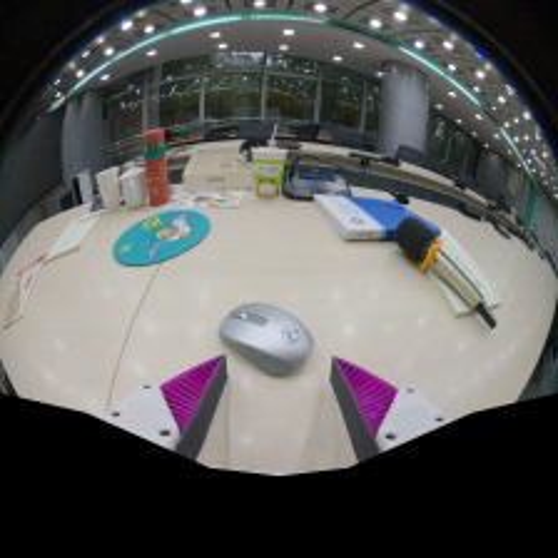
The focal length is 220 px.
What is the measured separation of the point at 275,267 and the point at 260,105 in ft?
16.937

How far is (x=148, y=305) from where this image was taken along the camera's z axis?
0.255 metres

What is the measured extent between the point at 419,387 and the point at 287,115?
546.2 cm

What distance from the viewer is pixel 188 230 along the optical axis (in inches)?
15.90

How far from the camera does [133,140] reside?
333.7 cm

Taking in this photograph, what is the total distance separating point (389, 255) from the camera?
0.385 meters

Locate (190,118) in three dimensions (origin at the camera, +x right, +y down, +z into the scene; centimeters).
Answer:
(-200.0, -360.3, 358.0)

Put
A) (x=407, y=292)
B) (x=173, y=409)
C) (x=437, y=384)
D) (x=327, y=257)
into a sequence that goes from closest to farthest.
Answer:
(x=173, y=409) → (x=437, y=384) → (x=407, y=292) → (x=327, y=257)

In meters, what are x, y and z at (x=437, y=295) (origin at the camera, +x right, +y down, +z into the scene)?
(0.272, 0.029, 0.302)

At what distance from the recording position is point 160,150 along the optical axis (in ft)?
1.434

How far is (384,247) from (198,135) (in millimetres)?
4399

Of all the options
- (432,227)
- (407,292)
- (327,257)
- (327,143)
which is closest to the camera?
(407,292)

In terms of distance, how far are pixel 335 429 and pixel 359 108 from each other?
6.089 m

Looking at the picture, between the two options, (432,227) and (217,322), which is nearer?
(217,322)

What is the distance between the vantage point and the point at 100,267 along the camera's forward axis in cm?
30.8

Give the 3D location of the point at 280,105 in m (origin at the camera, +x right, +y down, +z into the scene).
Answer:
(0.020, -3.952, 3.819)

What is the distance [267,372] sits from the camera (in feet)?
0.653

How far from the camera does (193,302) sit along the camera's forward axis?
0.875 ft

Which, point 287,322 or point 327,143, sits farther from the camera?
point 327,143

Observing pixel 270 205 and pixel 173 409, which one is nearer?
pixel 173 409

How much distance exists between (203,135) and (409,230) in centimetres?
433.9

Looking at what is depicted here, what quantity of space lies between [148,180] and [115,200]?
15.0 cm

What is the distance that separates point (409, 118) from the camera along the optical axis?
2.453 metres
